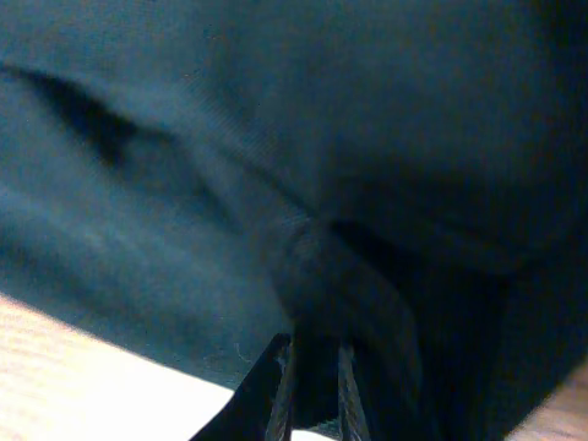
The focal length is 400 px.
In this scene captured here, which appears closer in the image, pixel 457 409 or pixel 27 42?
pixel 457 409

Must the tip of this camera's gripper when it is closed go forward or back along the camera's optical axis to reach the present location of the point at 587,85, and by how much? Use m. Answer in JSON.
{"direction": "back", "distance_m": 0.018}

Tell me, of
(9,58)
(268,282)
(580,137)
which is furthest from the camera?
(9,58)

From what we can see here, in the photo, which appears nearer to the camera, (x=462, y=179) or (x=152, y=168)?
(x=462, y=179)

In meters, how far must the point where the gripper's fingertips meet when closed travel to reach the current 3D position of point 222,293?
0.032

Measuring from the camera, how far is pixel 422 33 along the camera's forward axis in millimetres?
86

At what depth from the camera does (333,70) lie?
0.093m

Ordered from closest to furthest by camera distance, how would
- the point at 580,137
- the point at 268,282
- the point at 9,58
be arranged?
the point at 580,137, the point at 268,282, the point at 9,58

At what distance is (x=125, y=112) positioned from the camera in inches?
4.53

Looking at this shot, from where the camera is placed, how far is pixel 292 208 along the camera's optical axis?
0.099 metres

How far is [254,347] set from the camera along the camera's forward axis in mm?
106

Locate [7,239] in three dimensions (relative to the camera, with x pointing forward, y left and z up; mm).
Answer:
(133, 92, -6)

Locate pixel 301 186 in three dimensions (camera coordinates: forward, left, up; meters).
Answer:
(0.098, -0.002, 0.008)

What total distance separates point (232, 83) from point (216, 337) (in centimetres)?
6.8

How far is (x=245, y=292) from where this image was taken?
106 millimetres

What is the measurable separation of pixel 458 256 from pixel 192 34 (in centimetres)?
8.5

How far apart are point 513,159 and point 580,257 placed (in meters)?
0.025

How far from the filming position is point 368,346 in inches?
3.51

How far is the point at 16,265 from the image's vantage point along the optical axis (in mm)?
133

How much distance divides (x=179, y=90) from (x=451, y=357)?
9.4 cm

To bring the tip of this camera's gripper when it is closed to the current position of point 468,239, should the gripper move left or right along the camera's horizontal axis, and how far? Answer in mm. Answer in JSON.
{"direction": "right", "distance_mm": 34}

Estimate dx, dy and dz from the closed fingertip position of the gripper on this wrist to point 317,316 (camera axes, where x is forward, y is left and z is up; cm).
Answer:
(0.2, 0.0, 1.1)

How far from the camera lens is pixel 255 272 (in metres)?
0.104

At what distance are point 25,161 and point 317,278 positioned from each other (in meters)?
0.099

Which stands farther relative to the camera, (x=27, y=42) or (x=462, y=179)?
(x=27, y=42)

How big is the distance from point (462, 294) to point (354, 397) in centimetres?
3.8

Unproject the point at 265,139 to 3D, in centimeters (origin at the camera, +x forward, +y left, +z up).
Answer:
(9.9, 0.7, 2.0)
